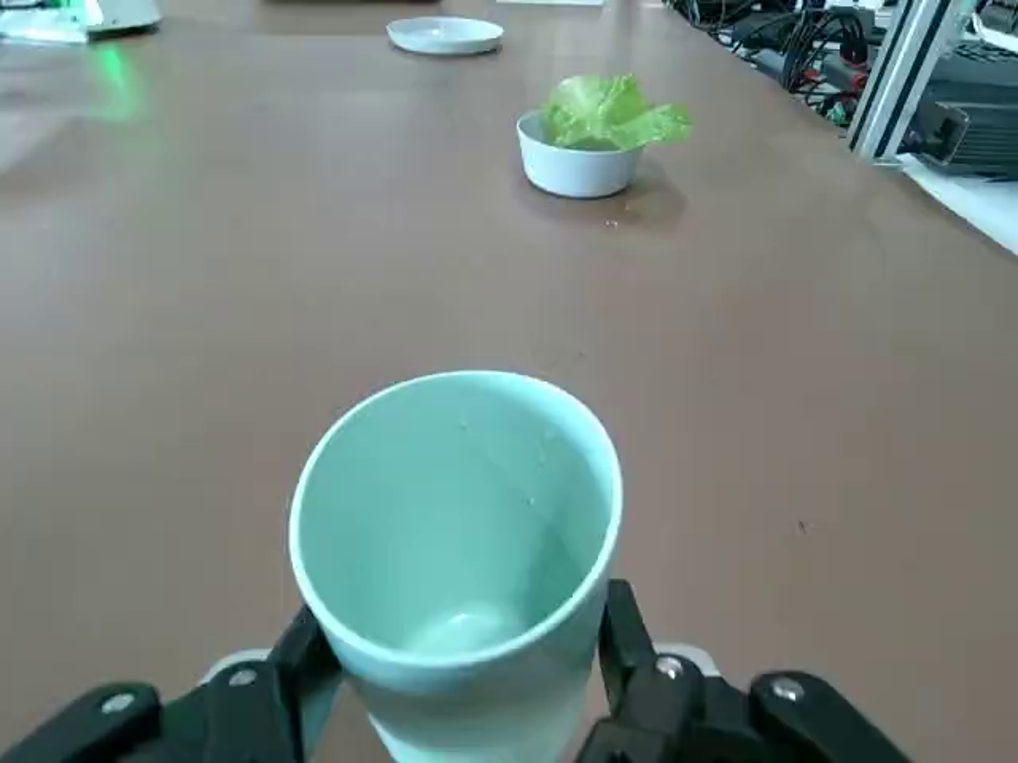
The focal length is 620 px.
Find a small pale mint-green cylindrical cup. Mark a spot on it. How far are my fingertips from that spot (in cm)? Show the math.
Where the fingertips would meet: at (477, 599), depth ≈ 15.6 cm
Small pale mint-green cylindrical cup: at (457, 512), depth ≈ 16.1 cm
Ahead = object depth - fingertip depth = 16.1 - 15.6 = 0.5 cm
Right of the fingertips ≈ -0.6 cm
Down from the fingertips ≈ -2.1 cm
Total distance = √(ahead² + right² + down²) = √(0.5² + (-0.6)² + (-2.1)²) = 2.2 cm
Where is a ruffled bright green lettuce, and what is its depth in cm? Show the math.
Pixel: (592, 112)
Opposite edges: (543, 112), (686, 112)
Apparent span = 686 - 543 = 143 px
Actual span ≈ 13.3 cm
Distance = focal length · actual span / apparent span = 620 · 13.3 / 143 = 57.7 cm
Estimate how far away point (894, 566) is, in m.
0.27
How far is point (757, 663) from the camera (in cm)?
23.7
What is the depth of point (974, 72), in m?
0.74
